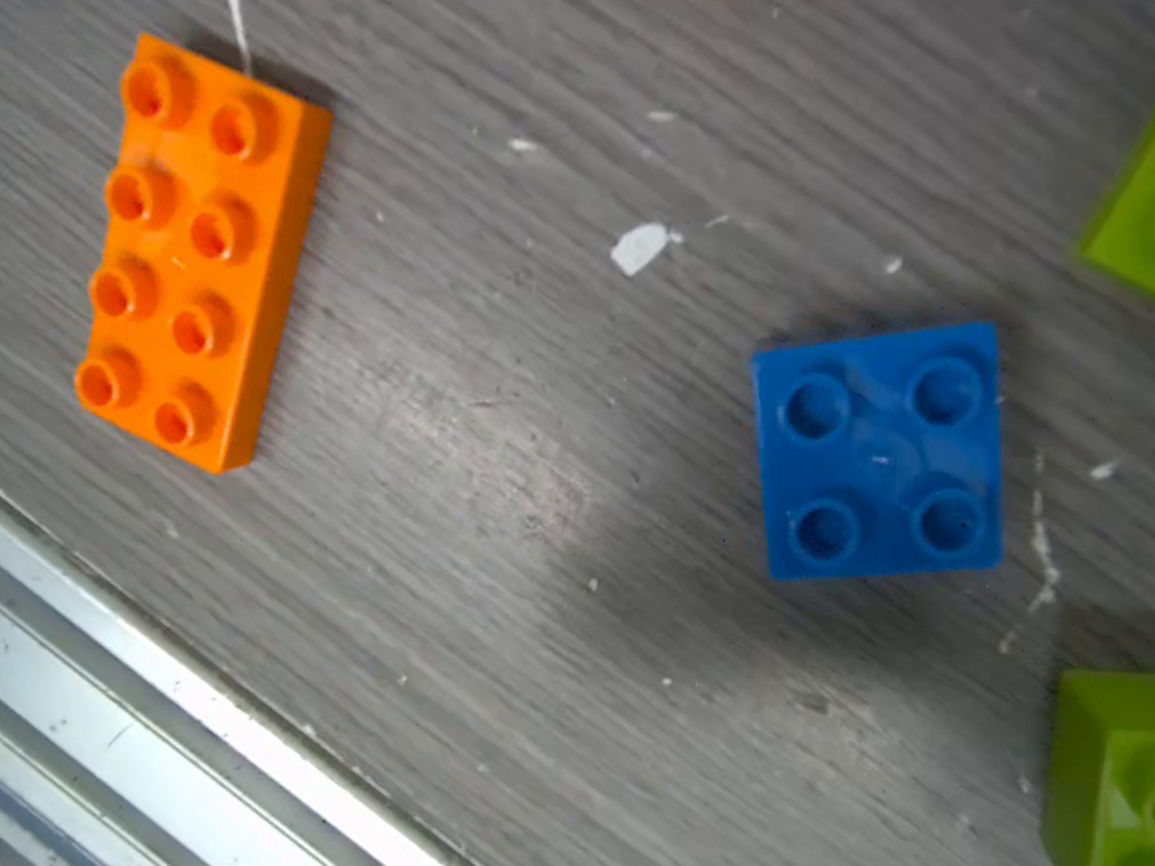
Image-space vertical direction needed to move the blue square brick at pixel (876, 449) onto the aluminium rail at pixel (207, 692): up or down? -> Down.
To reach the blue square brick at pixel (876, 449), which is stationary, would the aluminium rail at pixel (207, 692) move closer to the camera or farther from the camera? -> Closer.
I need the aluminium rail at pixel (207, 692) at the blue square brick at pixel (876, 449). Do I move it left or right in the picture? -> Right.
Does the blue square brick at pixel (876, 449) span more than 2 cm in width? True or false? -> True.
